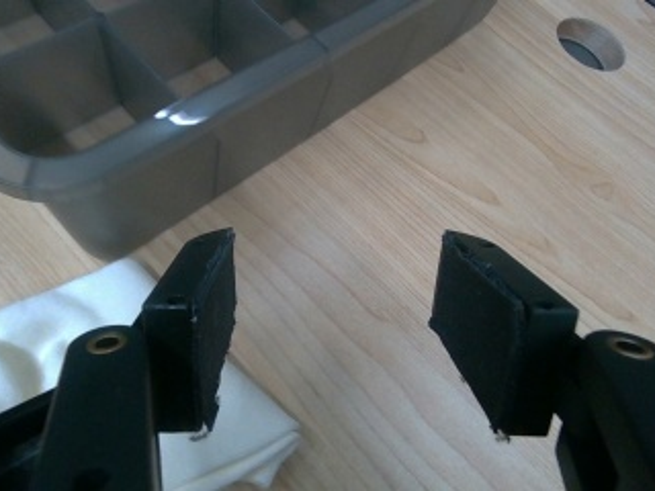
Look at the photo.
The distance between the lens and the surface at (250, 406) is 15.0cm.
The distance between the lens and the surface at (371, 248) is 20.9cm.
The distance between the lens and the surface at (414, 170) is 23.5cm.
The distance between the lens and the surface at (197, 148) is 14.4cm.
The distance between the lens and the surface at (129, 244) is 17.1cm.
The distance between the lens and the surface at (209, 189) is 18.4cm.
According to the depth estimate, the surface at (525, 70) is 28.9cm from the camera.
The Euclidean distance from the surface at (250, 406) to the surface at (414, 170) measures 14.5cm.
